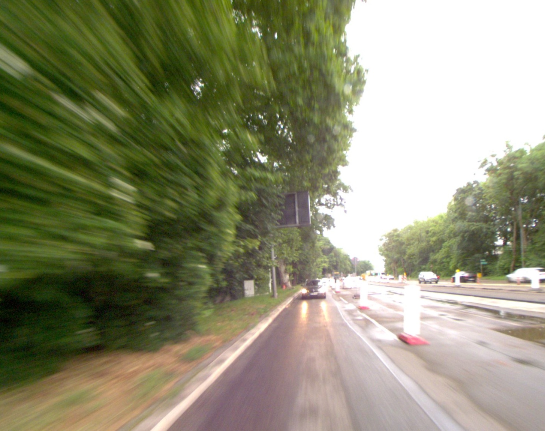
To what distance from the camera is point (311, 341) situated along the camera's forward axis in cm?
837

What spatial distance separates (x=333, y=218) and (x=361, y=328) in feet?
161

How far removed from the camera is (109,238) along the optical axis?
3.92m

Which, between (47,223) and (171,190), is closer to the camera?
(47,223)

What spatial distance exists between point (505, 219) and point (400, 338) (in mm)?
46785

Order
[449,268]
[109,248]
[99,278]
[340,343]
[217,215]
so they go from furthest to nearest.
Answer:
[449,268] > [340,343] > [217,215] > [99,278] > [109,248]

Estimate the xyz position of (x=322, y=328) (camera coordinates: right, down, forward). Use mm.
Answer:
(1637, 3626, 10433)

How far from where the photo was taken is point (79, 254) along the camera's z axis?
3391 millimetres

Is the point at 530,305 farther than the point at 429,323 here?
Yes

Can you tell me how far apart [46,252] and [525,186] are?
45.5m

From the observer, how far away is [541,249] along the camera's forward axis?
35141 millimetres

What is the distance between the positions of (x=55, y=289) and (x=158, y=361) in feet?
13.3

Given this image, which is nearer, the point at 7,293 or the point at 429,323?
the point at 7,293

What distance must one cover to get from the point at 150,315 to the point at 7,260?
4580mm

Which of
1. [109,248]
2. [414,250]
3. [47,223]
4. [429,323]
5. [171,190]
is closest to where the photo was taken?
[47,223]

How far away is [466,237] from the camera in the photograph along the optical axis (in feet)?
185

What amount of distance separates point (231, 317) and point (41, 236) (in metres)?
10.3

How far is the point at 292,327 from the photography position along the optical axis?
443 inches

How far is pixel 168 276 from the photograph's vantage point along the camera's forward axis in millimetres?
7188

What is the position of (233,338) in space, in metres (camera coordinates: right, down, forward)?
(-0.97, 3.17, 8.55)

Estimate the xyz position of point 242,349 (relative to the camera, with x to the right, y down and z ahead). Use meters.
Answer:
(-0.65, 2.97, 7.30)

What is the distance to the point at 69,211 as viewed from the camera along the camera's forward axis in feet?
11.5

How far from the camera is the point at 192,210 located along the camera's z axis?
5.56 m
